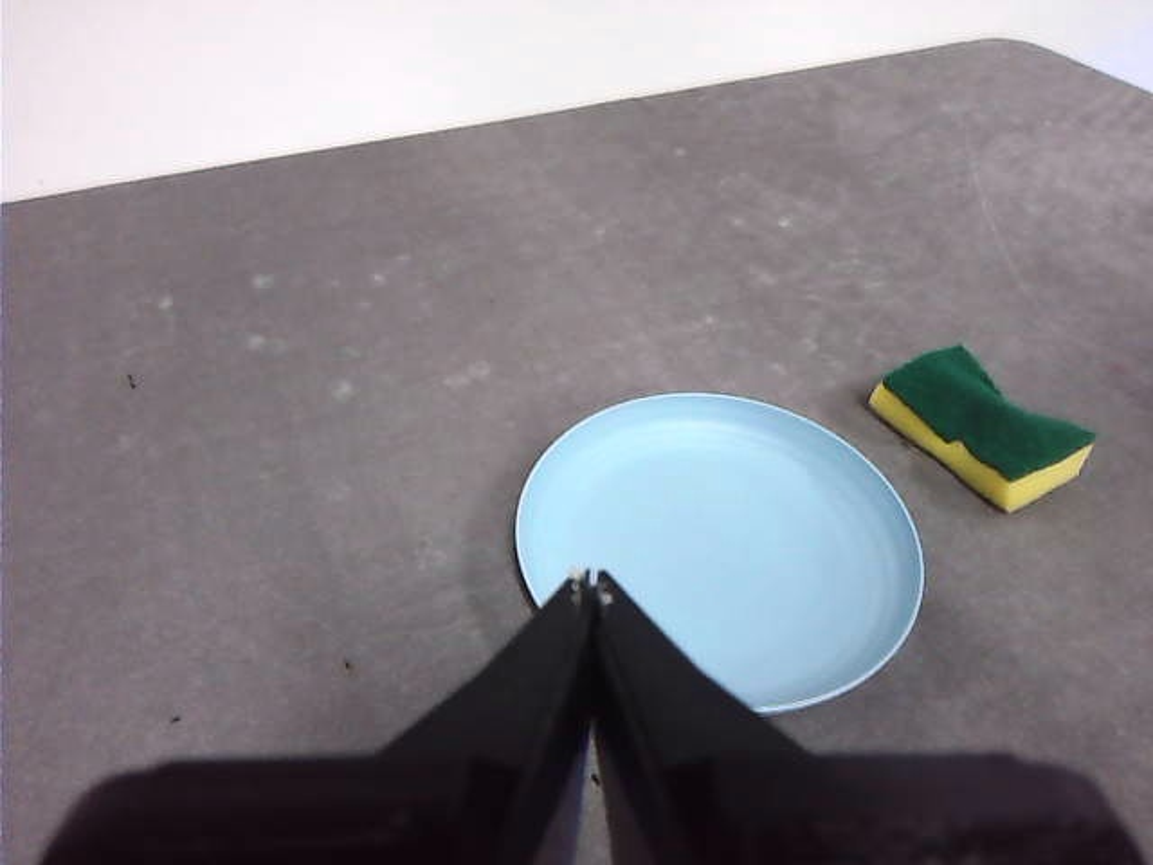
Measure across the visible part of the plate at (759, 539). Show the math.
Physical size ~ 20.0 cm
Opposite edges: (547, 449), (910, 627)
Size in the image = sqrt((910 - 547)**2 + (627 - 449)**2) = 404 px
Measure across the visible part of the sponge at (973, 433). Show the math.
Physical size ~ 5.4 cm
Opposite edges: (951, 468), (1001, 393)
Size in the image = sqrt((1001 - 951)**2 + (468 - 393)**2) = 90 px
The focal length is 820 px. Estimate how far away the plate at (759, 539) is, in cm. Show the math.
Depth = focal length * physical size / size in the image = 820 * 20.0 / 404 = 40.6 cm
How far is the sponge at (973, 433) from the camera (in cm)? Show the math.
Depth = focal length * physical size / size in the image = 820 * 5.4 / 90 = 49.2 cm
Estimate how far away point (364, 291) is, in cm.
59.1
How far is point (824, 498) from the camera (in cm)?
44.9
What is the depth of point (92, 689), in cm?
36.5
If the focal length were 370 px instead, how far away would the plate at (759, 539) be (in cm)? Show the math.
Depth = focal length * physical size / size in the image = 370 * 20.0 / 404 = 18.3 cm
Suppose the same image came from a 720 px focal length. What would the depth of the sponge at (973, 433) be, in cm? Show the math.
Depth = focal length * physical size / size in the image = 720 * 5.4 / 90 = 43.2 cm
